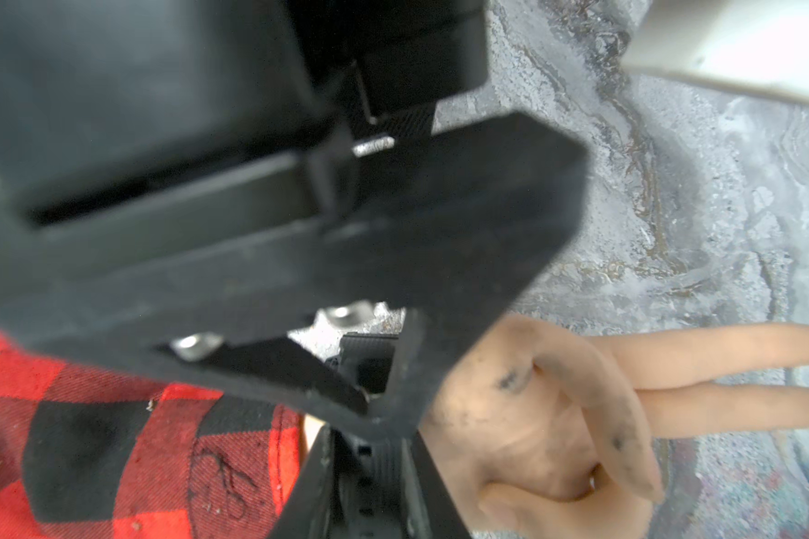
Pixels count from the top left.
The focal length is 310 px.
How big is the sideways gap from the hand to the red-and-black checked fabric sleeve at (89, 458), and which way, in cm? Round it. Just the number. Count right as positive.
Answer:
-13
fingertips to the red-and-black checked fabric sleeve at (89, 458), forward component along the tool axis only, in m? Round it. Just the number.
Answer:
0.02
